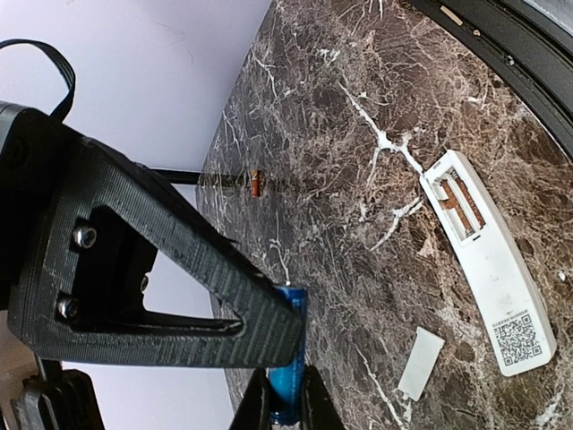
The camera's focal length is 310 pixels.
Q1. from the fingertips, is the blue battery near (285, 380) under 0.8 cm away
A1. Nope.

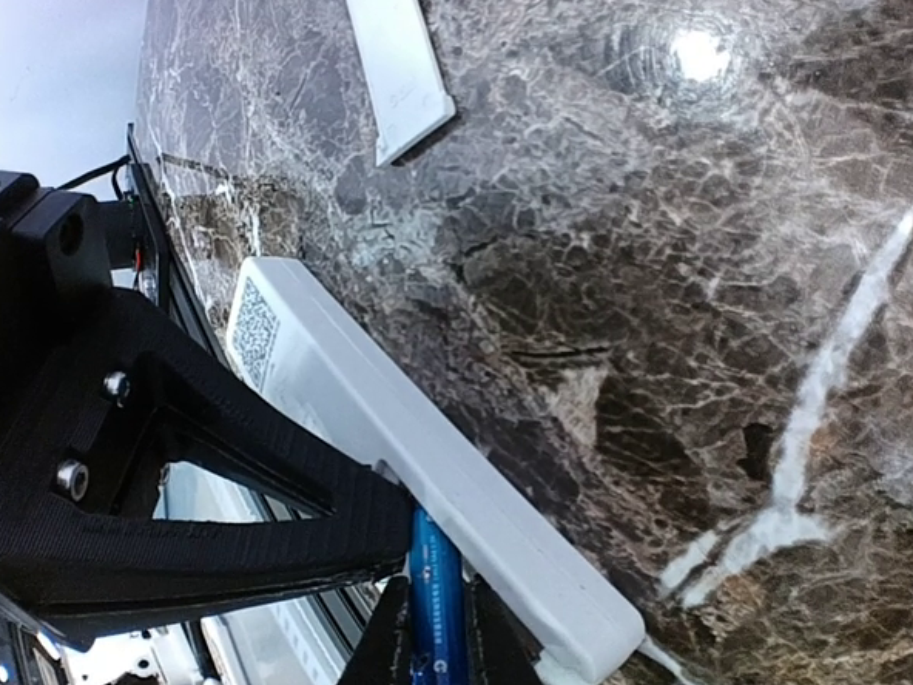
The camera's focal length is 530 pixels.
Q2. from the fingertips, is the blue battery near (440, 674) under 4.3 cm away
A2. Yep.

